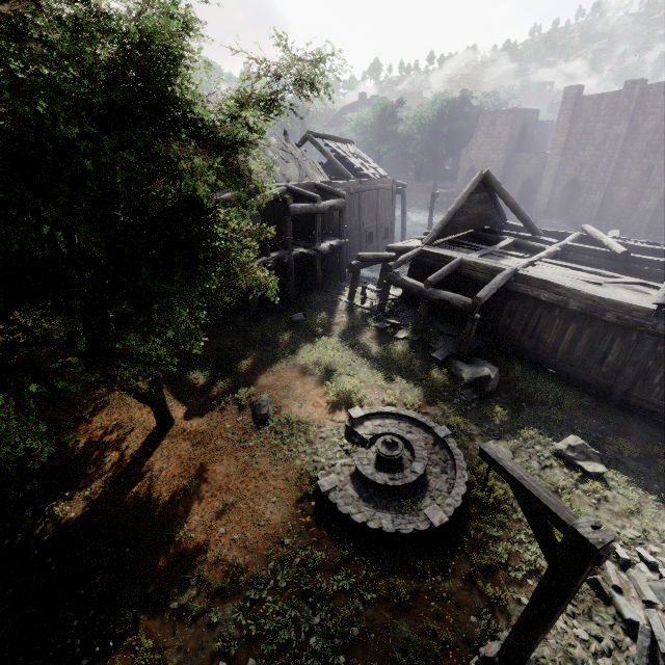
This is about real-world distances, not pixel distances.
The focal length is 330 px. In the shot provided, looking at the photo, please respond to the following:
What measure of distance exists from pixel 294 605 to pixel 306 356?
27.4 feet

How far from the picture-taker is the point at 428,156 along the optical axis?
47.8 metres

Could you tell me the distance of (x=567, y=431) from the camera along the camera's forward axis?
35.8 feet

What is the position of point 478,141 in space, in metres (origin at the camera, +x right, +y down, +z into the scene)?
(18.02, -23.53, 41.03)

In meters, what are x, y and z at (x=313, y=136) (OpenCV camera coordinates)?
(-1.43, -14.62, 24.81)

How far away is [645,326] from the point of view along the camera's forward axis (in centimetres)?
1077

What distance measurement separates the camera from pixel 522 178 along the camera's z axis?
1555 inches

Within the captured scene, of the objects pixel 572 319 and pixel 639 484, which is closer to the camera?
pixel 639 484

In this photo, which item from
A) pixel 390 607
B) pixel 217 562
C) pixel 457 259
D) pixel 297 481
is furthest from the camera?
pixel 457 259

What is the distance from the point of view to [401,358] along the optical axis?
1397cm

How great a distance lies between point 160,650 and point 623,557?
32.3ft

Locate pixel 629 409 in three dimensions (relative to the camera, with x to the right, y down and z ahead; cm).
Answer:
(1048, 273, 1174)

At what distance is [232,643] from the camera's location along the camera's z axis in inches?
245

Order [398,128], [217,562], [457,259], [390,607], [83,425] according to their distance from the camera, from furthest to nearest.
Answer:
1. [398,128]
2. [457,259]
3. [83,425]
4. [217,562]
5. [390,607]

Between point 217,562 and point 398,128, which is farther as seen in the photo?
point 398,128

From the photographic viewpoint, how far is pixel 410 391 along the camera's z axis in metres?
12.5

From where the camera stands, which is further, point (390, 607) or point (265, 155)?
point (265, 155)

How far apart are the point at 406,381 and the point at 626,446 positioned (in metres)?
6.95

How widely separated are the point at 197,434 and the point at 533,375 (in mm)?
11985

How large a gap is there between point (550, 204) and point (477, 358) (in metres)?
33.8

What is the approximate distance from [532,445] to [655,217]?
34197 millimetres

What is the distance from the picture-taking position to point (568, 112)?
109 feet

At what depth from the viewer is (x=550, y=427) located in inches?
435
